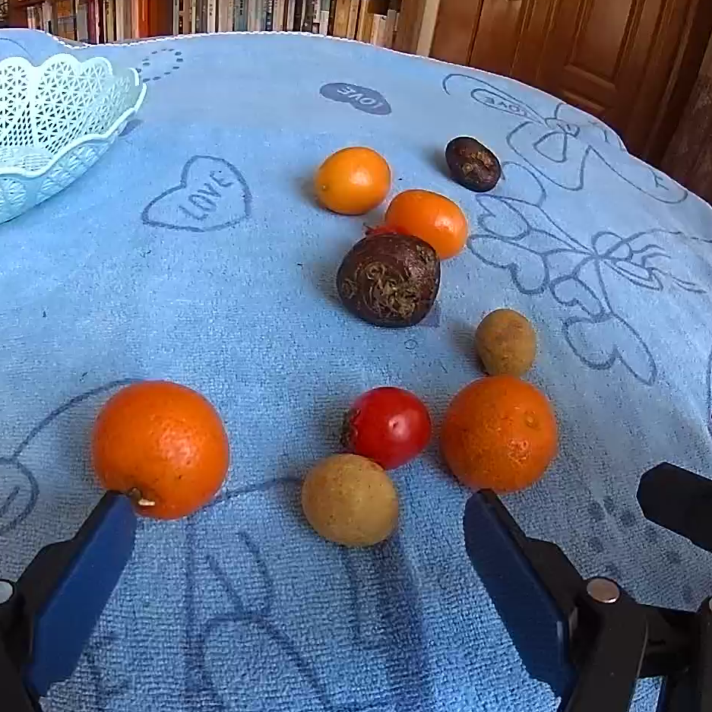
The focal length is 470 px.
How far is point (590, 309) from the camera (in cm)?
21.9
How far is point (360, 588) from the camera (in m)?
0.120
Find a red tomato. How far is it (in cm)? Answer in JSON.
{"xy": [389, 426], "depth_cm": 13.6}
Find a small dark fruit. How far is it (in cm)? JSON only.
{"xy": [473, 162], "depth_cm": 27.4}
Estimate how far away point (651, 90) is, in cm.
91.1
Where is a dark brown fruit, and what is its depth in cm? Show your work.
Position in the image: (389, 280)
Opposite edges: (337, 271), (439, 288)
Size in the image = √((439 - 337)² + (288 - 271)²) = 103 px
Physical size ≈ 4.1 cm
Depth = focal length × physical size / size in the image = 470 × 4.1 / 103 = 18.7 cm
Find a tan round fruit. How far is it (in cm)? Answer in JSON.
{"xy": [351, 501], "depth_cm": 11.7}
